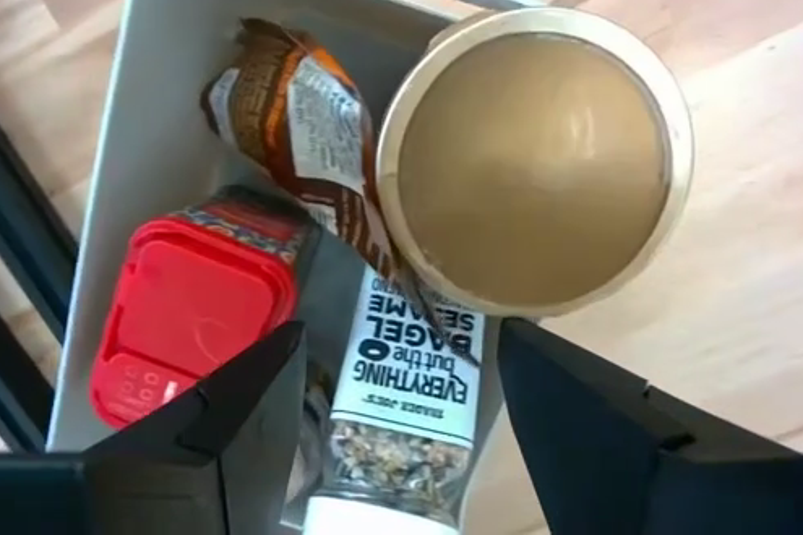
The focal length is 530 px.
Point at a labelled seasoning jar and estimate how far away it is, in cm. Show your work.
Position in the image: (404, 412)
Edges: (335, 400), (472, 433)
Apparent size = sqrt((472 - 335)^2 + (433 - 400)^2) = 141 px
Actual size: about 4.1 cm
Distance = focal length * actual size / apparent size = 530 * 4.1 / 141 = 15.4 cm
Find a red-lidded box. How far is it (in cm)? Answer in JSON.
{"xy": [206, 292], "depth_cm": 14.3}
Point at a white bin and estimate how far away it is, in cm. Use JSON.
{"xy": [166, 162], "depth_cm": 17.4}
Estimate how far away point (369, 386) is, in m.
0.155
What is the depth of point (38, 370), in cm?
25.1
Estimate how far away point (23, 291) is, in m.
0.242
